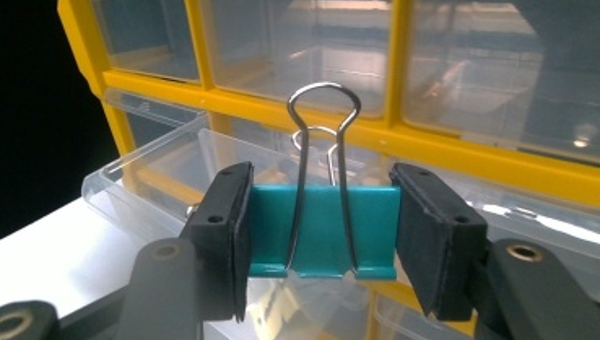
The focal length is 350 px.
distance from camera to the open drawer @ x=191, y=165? I'd estimate 8.9 in.
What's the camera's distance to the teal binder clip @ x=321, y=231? 3.5 in.
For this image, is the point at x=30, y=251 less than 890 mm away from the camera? yep
